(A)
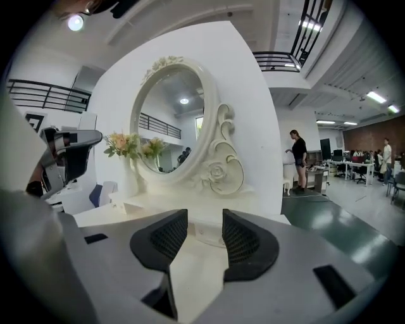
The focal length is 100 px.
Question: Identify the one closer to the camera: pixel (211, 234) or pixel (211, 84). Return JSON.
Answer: {"value": "pixel (211, 234)"}

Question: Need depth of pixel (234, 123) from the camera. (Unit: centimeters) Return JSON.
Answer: {"value_cm": 31.2}

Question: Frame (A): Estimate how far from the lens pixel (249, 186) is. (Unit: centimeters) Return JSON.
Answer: {"value_cm": 28.7}

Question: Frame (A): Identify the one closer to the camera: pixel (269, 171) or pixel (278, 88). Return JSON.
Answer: {"value": "pixel (269, 171)"}

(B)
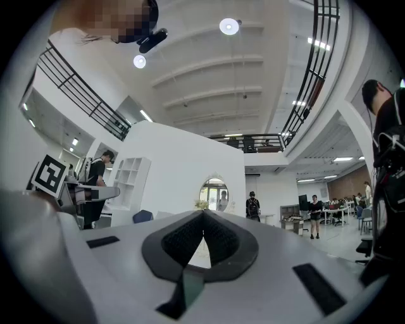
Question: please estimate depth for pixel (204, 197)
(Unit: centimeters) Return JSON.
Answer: {"value_cm": 144.9}

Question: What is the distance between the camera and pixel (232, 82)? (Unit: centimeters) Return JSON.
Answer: {"value_cm": 363.9}

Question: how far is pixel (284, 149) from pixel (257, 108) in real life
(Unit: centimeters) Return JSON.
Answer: {"value_cm": 314.2}

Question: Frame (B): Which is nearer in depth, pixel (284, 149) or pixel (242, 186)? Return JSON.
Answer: {"value": "pixel (242, 186)"}

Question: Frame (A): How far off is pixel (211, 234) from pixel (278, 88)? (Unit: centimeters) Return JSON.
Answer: {"value_cm": 250.1}

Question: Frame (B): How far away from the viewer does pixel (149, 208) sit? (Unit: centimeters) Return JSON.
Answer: {"value_cm": 158.3}

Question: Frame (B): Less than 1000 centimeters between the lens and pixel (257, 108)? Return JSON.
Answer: {"value": true}

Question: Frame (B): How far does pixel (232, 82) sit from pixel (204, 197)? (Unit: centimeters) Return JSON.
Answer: {"value_cm": 504.5}

